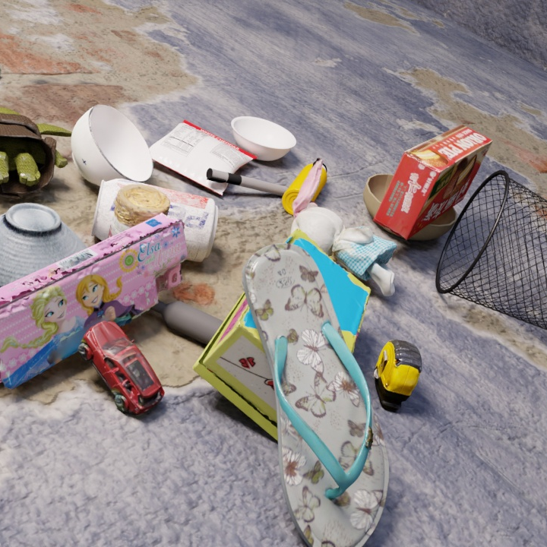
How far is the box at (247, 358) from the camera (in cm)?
71.7
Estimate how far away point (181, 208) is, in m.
0.783
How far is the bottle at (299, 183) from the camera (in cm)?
107.3
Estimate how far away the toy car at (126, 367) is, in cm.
62.8
